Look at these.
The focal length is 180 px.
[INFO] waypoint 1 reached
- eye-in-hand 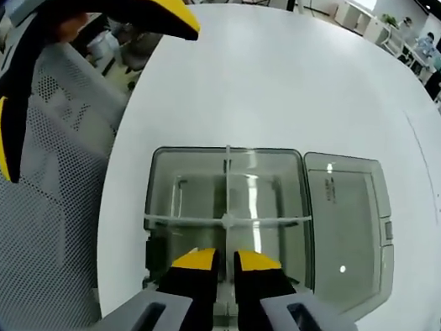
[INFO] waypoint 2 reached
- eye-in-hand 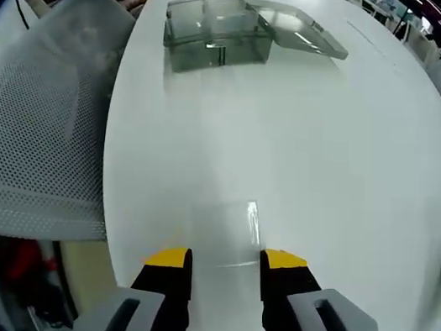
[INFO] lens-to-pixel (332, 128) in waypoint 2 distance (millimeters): 152
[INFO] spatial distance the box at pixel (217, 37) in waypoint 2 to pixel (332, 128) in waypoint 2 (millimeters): 144
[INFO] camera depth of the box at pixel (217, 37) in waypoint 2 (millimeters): 136
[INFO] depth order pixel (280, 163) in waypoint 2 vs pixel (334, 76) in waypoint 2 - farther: pixel (334, 76) in waypoint 2
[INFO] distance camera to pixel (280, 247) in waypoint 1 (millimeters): 142
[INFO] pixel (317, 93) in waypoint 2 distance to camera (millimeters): 168
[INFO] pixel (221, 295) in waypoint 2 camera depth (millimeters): 106
